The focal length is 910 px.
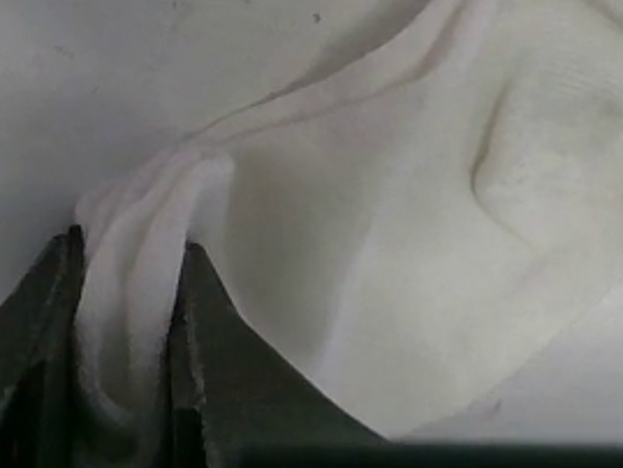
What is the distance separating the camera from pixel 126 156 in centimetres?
14.6

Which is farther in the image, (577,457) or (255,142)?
(255,142)

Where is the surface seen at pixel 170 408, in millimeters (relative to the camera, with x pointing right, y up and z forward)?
(-18, -22, 113)

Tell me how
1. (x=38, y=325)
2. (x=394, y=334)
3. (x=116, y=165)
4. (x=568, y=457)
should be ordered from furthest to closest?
(x=394, y=334) → (x=116, y=165) → (x=38, y=325) → (x=568, y=457)

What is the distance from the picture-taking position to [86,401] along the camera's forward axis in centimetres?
11.8

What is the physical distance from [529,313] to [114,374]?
0.111 m

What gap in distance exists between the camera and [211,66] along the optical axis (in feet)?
0.478

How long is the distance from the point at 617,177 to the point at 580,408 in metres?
0.066

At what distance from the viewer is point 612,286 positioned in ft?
0.709

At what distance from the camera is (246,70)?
149 mm

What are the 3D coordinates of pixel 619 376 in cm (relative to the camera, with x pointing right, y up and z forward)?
(7.4, -3.4, 23.8)

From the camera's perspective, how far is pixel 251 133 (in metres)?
0.155

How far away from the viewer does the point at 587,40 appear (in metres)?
0.178

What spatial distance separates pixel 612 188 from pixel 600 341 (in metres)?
0.044

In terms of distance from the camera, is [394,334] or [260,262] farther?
[394,334]

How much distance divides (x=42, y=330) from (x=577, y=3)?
0.395 feet

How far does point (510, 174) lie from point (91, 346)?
98 millimetres

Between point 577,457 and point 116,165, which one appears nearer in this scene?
point 577,457

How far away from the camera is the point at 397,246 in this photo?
18.2 centimetres

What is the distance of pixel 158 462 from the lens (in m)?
0.120

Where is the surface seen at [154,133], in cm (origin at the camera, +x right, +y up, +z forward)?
(-2.6, 1.6, 14.6)

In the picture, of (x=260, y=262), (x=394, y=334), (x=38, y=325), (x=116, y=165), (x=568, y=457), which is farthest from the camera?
(x=394, y=334)

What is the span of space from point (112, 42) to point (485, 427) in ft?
0.441
